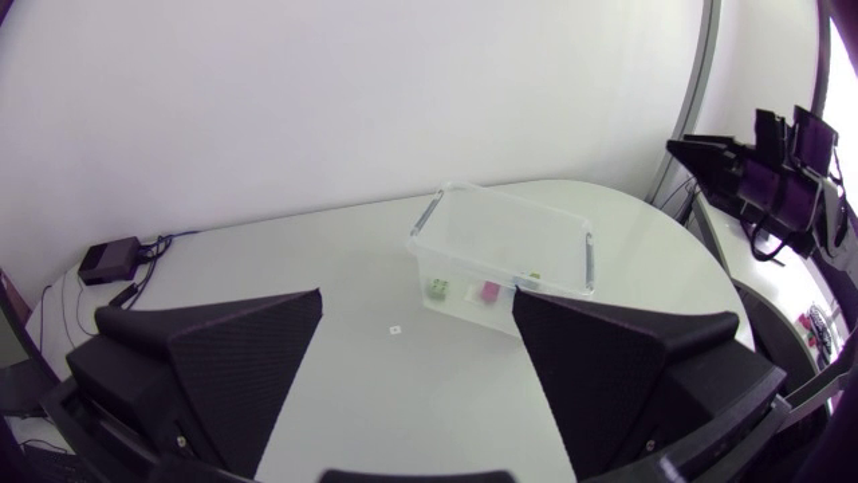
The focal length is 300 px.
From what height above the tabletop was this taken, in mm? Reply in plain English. The camera is 475 millimetres above the tabletop.
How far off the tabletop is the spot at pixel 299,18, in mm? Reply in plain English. Measured up from the tabletop, the spot at pixel 299,18 is at 475 millimetres.
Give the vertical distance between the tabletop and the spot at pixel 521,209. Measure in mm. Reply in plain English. Relative to the tabletop, the height of the spot at pixel 521,209 is 163 millimetres.
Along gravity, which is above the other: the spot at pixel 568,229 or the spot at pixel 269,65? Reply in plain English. Of the spot at pixel 568,229 and the spot at pixel 269,65, the spot at pixel 269,65 is higher.
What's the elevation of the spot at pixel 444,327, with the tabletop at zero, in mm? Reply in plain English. The spot at pixel 444,327 is 0 millimetres above the tabletop.
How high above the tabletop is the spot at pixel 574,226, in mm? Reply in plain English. The spot at pixel 574,226 is 163 millimetres above the tabletop.
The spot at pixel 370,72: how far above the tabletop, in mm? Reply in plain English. Measured up from the tabletop, the spot at pixel 370,72 is at 340 millimetres.
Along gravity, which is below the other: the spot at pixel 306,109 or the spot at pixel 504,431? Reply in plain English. The one that's lower is the spot at pixel 504,431.
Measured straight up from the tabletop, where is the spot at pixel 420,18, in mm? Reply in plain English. Relative to the tabletop, the height of the spot at pixel 420,18 is 460 millimetres.
